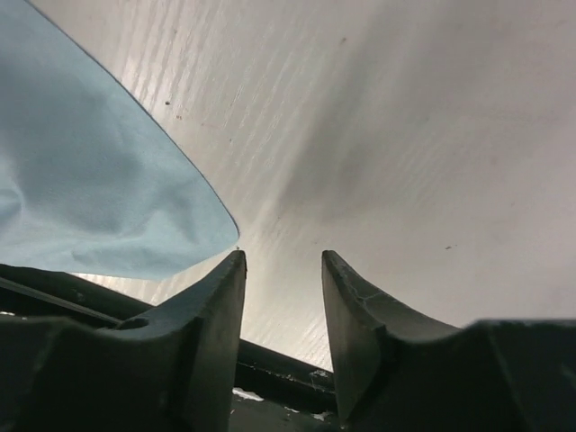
Give an estimate of the distance between the spot at (559, 303) and the spot at (395, 94). Answer in centimetres. Just the number. Answer: 14.9
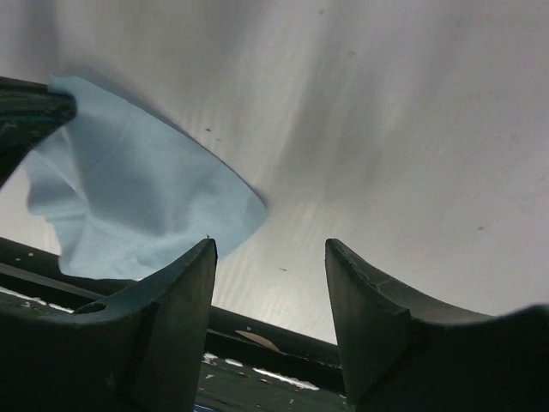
Give an estimate of the distance between the spot at (437, 30) and the spot at (287, 116). Answer in centimetres. Just the number. Answer: 7.0
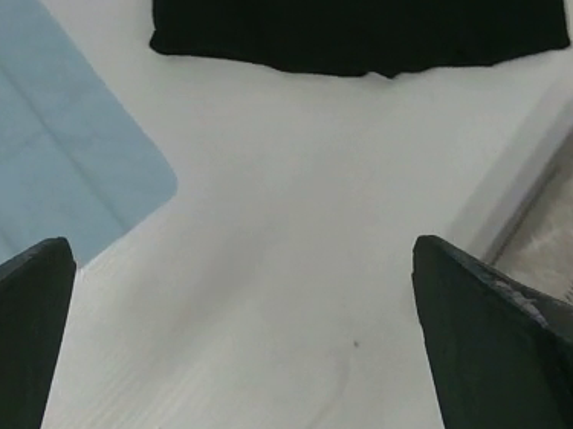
Give an estimate of the distance between the spot at (193, 351) and the spot at (211, 34). Answer in centimetres. Just the number. Answer: 15.7
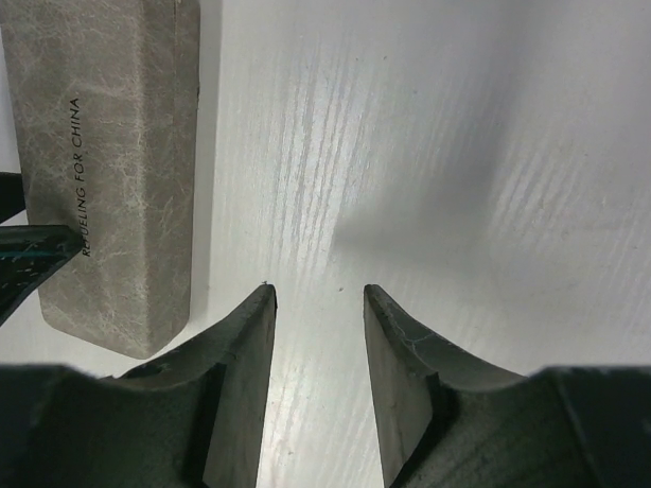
Give an estimate of the distance between the spot at (388, 261) and the spot at (420, 255). Answer in centimetres. Just the number. Answer: 1.3
